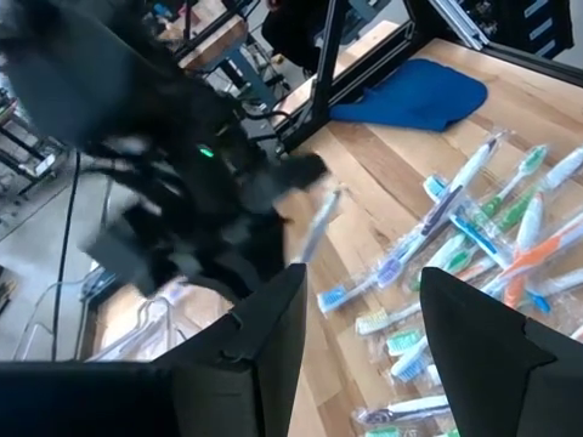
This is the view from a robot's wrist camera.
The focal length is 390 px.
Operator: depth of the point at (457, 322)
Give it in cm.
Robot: 7.9 cm or so.
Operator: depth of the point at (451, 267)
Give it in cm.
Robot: 34.9 cm or so.
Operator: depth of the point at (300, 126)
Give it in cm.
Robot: 67.0 cm or so.
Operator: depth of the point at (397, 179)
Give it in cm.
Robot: 48.3 cm or so.
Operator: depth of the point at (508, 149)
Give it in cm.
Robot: 40.7 cm or so.
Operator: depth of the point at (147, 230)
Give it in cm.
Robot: 23.7 cm or so.
